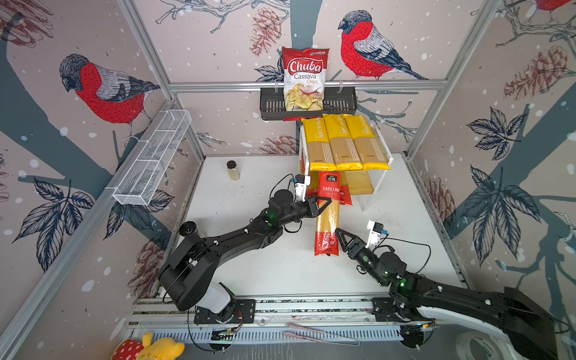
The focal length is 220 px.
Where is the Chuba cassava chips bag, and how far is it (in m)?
(301, 95), 0.890 m
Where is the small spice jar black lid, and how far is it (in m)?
(234, 173), 1.089 m
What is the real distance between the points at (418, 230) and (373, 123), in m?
0.507
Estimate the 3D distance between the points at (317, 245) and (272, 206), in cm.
22.4
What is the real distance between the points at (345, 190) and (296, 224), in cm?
27.3
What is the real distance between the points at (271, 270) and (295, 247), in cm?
12.5
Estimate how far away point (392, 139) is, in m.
1.210
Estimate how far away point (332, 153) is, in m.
0.759
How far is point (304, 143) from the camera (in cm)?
77.7
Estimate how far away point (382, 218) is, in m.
0.980
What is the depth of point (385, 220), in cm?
97.6
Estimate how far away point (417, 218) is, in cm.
97.5
